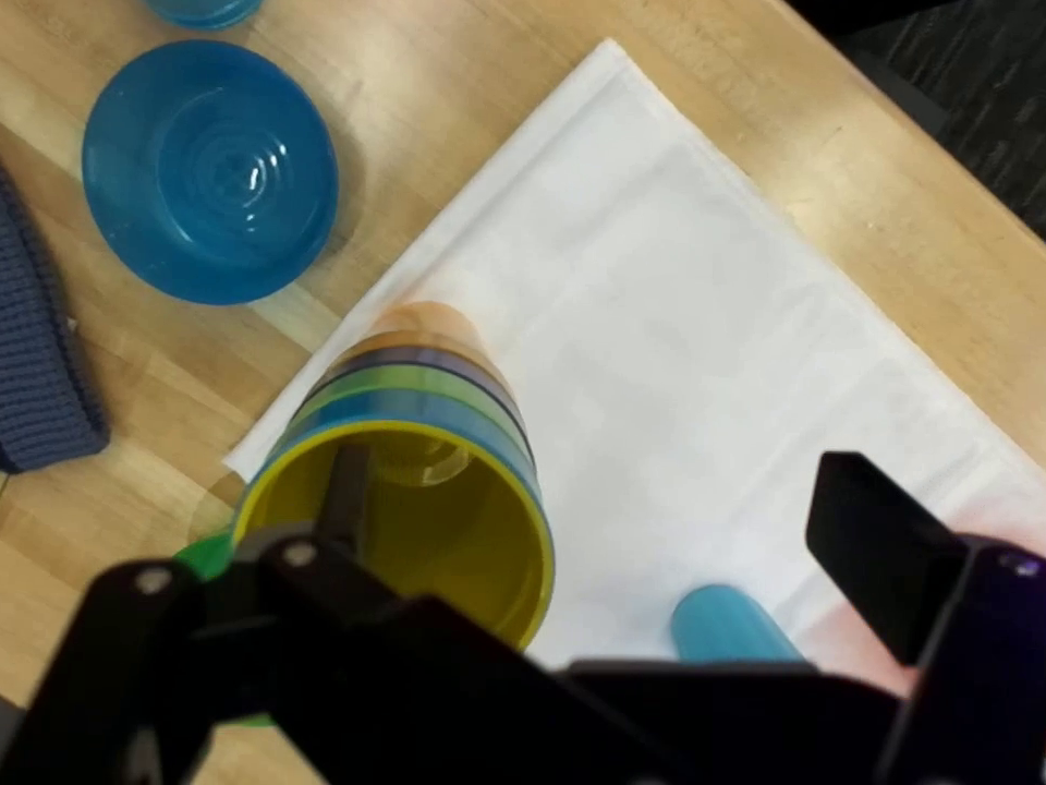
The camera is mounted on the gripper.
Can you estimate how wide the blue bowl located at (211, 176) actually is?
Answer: That'd be about 12.2 cm.
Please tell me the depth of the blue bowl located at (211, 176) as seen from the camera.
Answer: The blue bowl located at (211, 176) sits about 41.8 cm away.
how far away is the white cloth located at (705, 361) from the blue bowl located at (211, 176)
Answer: 28.3 cm or so.
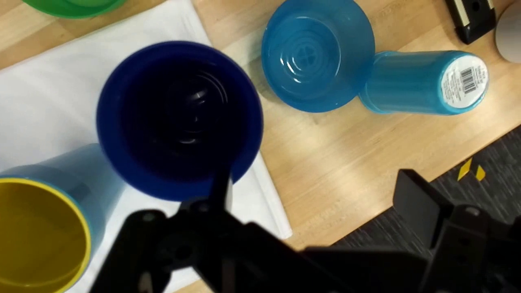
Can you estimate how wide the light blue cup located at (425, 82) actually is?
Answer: That'd be about 5.8 cm.
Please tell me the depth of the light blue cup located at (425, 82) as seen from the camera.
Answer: The light blue cup located at (425, 82) sits about 26.3 cm away.
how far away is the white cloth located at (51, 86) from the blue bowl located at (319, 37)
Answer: 29.0 cm or so.
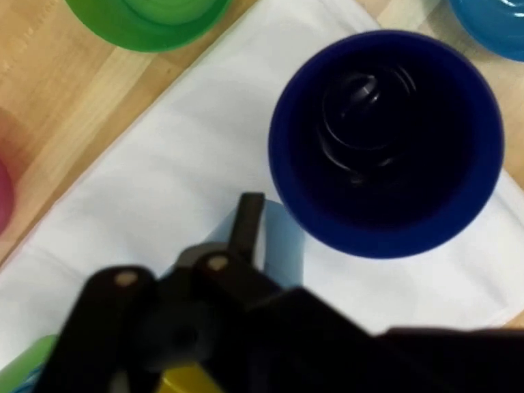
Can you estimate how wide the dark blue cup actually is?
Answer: That'd be about 8.8 cm.
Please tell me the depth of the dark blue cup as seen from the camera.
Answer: The dark blue cup sits about 32.9 cm away.
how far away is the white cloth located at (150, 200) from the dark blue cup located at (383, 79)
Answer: 20.1 cm or so.
